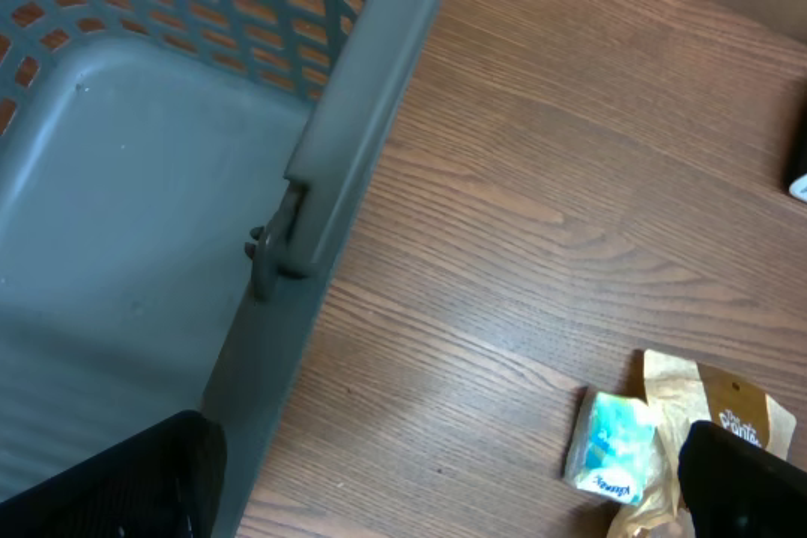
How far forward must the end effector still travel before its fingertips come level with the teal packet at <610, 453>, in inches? About 7.3 in along the axis.
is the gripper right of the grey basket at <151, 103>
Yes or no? yes
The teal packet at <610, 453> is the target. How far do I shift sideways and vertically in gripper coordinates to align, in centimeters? Shift 11.8 cm right and 20.1 cm down.
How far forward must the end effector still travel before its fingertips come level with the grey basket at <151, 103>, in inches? Around 11.6 in to go.
